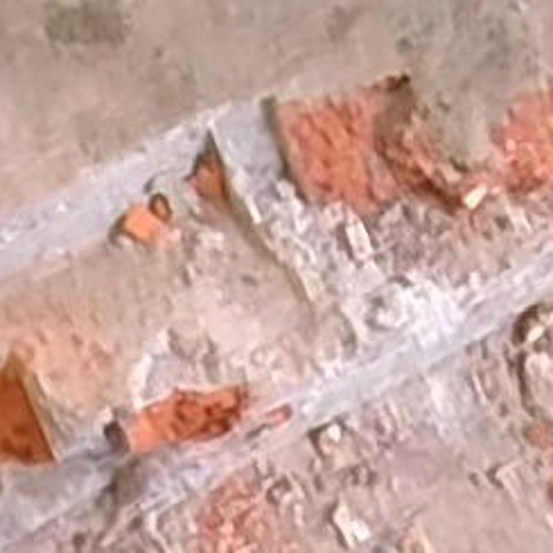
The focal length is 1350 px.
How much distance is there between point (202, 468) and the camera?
610 millimetres

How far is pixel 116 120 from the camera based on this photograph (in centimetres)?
54.6

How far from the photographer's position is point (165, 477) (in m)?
0.610

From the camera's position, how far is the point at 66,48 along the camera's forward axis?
0.563 meters

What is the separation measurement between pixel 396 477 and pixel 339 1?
0.732 ft

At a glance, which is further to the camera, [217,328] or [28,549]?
[28,549]

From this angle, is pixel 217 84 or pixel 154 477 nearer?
pixel 217 84

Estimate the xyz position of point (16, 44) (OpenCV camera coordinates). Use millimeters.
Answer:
(-109, -98, 563)

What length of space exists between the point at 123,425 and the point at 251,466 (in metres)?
0.094

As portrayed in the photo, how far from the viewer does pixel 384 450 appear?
2.095 ft

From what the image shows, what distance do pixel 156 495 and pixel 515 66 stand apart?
0.248 m

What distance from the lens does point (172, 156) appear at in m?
0.560

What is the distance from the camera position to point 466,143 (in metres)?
0.554

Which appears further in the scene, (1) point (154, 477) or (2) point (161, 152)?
(1) point (154, 477)

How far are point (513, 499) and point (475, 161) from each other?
0.174 metres

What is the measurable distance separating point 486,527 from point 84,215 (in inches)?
9.39

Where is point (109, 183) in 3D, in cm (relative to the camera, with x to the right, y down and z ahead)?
(-6.9, -3.8, 55.1)

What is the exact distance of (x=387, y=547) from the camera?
0.625 metres

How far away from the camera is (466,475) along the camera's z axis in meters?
0.639

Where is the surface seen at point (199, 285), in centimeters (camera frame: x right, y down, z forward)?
(-3.2, 0.4, 56.5)

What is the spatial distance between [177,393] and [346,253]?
9.2cm
